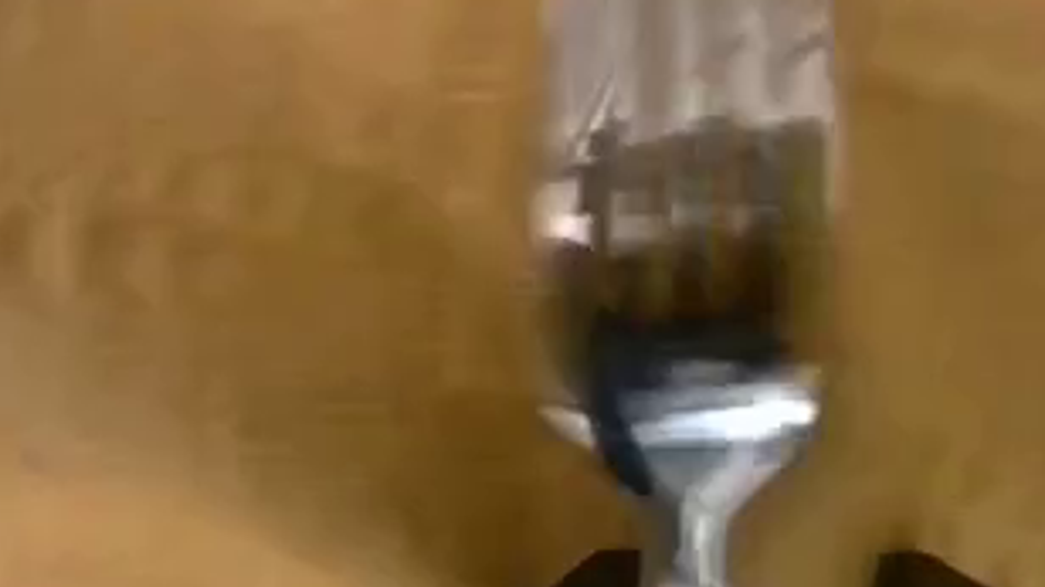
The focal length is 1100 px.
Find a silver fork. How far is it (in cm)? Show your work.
Pixel: (690, 134)
Endpoints: (557, 425), (801, 437)
Size in pixels = sqrt((801 - 557)^2 + (437 - 425)^2) = 244 px
Actual size ≈ 2.2 cm
Depth = focal length * actual size / size in pixels = 1100 * 2.2 / 244 = 9.9 cm
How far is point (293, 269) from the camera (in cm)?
9.2
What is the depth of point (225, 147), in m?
0.089
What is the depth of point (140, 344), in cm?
9.3
